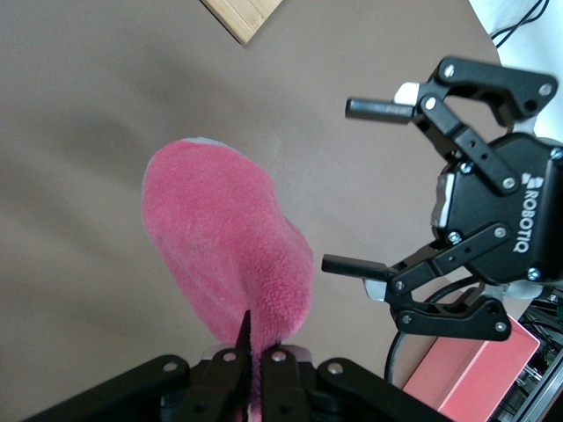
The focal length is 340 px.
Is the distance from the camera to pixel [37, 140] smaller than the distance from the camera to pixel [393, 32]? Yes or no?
yes
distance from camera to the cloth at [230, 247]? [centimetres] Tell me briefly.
The distance between the lens and the cloth at [230, 247] is 16.4 cm.
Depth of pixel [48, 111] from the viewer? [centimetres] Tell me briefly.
From the lens, pixel [48, 111] is about 39.3 cm away.
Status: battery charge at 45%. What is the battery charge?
The battery charge is 45%.
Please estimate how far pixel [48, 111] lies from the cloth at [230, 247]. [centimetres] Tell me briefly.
Pixel [48, 111] and the cloth at [230, 247] sit about 36.4 cm from each other.
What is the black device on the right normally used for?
It is a robotic gripper used for grasping and holding objects.
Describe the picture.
A gripper at the bottom edge holds a fuzzy pink cloth above a plain greyish-brown surface, with a black Robotiq gripper on the right and a pinkish-red box below it.
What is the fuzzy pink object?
Cloth
